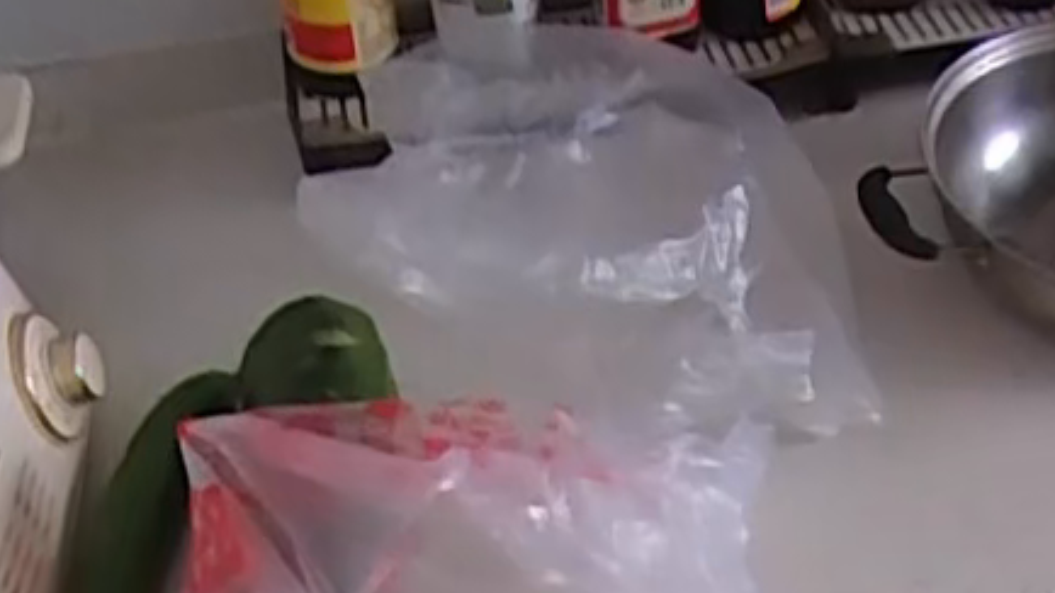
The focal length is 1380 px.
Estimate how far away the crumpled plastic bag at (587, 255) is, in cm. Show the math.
Opposite edges: (297, 205), (844, 252)
Physical span ≈ 29.5 cm
Span in pixels = √((844 - 297)² + (252 - 205)²) = 549 px
Depth = focal length · physical span / span in pixels = 1380 · 29.5 / 549 = 74.2 cm
